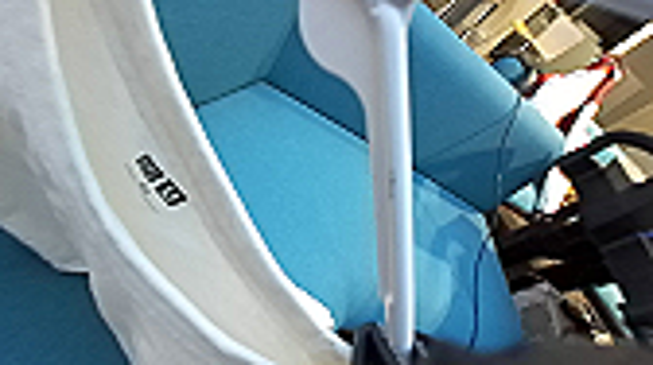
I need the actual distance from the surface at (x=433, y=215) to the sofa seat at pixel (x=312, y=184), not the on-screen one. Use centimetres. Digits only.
41.3

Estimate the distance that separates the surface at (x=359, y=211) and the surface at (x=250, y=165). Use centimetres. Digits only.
27.5

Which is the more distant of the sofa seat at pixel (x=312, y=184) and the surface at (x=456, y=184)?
surface at (x=456, y=184)

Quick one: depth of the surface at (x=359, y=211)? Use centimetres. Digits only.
80.9

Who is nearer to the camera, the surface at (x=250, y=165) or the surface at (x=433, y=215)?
surface at (x=250, y=165)

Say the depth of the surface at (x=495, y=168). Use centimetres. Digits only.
104.7

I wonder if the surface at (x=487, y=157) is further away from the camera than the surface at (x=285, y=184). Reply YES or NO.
YES.

